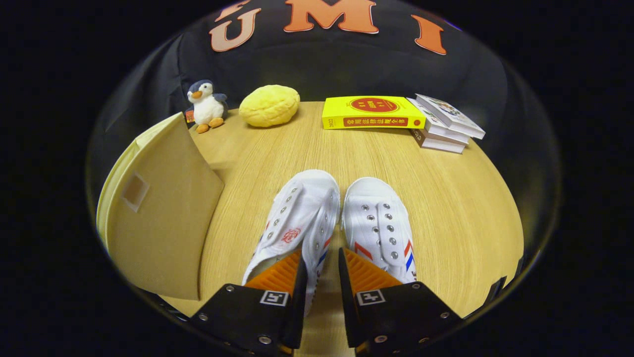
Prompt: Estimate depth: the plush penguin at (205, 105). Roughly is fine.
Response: 37 cm.

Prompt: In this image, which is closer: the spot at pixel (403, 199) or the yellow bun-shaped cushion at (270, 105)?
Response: The spot at pixel (403, 199).

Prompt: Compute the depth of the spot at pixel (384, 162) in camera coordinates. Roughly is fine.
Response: 31 cm.

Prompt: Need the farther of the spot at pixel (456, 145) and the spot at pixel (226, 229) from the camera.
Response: The spot at pixel (456, 145).

